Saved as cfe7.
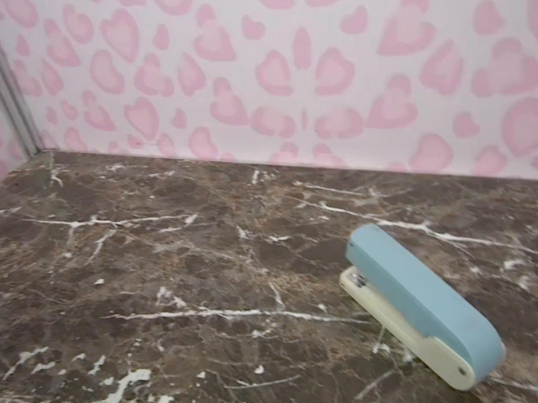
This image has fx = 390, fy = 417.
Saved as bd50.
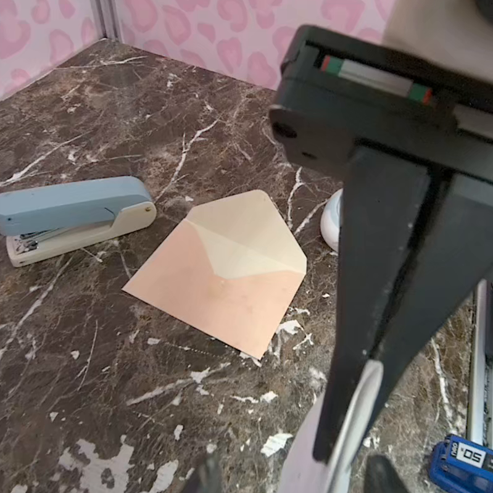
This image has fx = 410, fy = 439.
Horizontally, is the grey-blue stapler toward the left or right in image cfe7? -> right
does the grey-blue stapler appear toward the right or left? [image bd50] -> left
